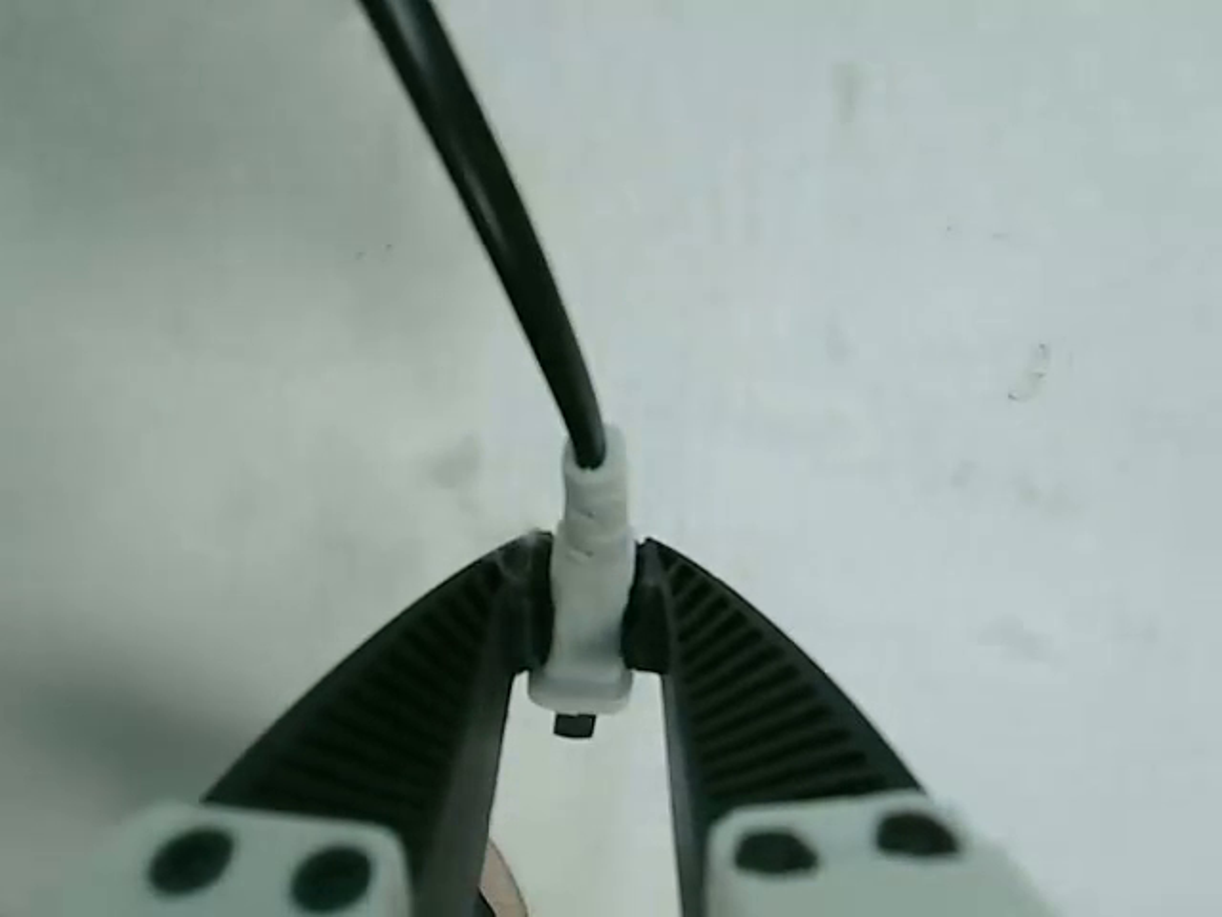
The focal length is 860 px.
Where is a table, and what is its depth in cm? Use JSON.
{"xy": [953, 287], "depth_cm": 18.9}
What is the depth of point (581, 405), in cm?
10.6
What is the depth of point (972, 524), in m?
0.210
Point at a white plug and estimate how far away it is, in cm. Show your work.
Pixel: (594, 512)
Edges: (551, 563), (632, 575)
Size in pixels = √((632 - 551)² + (575 - 563)²) = 82 px
Physical size ≈ 1.2 cm
Distance from the camera = focal length × physical size / size in pixels = 860 × 1.2 / 82 = 12.6 cm
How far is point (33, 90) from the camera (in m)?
0.166
